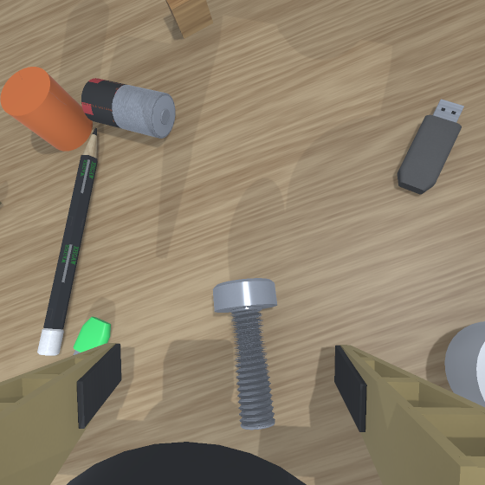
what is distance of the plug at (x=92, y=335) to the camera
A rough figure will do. Approximately 19 centimeters.
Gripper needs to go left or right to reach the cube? Left.
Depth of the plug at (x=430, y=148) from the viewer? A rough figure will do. Approximately 18 centimeters.
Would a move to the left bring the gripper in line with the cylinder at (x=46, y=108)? Yes.
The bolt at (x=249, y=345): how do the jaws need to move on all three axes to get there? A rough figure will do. 1 centimeter right, then 1 centimeter up, then 0 centimeters forward.
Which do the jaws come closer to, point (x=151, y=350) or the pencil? Point (x=151, y=350).
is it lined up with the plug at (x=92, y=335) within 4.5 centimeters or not No.
